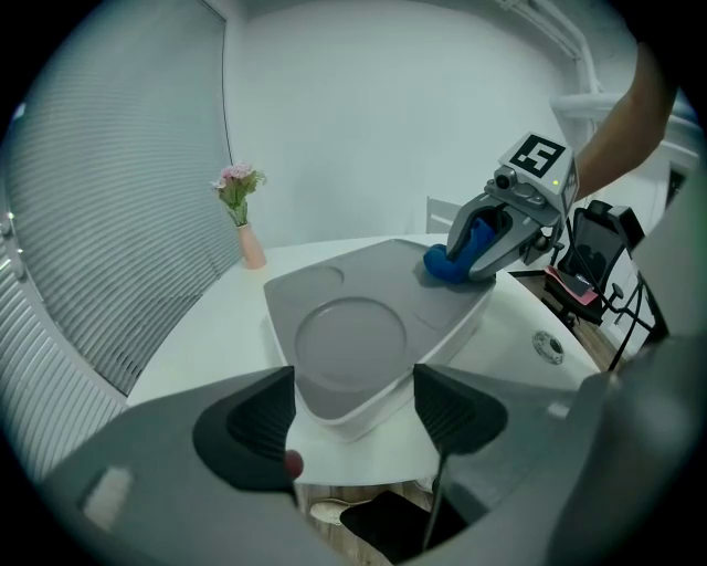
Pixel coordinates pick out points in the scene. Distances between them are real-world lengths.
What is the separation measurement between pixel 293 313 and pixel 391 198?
1.13 meters

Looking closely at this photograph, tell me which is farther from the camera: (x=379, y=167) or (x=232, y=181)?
(x=379, y=167)

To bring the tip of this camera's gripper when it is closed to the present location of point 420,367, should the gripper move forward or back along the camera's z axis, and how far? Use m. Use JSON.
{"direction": "back", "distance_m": 0.028}

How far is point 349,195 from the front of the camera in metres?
1.04

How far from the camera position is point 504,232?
0.464ft

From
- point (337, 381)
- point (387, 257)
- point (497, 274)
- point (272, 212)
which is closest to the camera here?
point (337, 381)

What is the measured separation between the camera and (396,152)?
0.89 m

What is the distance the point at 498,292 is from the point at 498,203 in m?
0.21

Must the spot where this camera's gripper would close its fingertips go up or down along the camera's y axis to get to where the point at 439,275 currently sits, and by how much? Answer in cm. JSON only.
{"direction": "up", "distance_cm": 6.2}

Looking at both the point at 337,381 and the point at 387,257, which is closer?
the point at 337,381

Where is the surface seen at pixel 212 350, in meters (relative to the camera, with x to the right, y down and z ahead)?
(-0.238, 0.113, 0.218)

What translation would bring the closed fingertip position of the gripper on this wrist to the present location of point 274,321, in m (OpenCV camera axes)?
(-0.084, -0.018, 0.037)

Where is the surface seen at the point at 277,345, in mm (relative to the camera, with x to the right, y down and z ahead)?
(-63, 51, 125)

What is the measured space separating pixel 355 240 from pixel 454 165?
1028 mm

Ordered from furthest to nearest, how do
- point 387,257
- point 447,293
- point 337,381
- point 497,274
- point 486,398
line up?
point 497,274, point 387,257, point 447,293, point 337,381, point 486,398

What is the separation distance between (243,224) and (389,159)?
0.98m

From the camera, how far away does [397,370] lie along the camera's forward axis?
0.337ft

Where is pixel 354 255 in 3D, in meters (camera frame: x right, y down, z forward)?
(-0.001, -0.043, 0.257)

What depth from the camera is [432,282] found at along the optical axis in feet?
0.60

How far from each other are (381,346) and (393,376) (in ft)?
0.09

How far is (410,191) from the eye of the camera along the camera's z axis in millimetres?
1031

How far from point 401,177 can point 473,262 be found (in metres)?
1.09

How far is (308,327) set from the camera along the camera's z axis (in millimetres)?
142

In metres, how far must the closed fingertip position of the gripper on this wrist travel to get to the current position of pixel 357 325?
0.04

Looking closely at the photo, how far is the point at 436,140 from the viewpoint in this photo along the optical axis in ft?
2.74

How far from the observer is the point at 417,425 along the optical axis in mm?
135
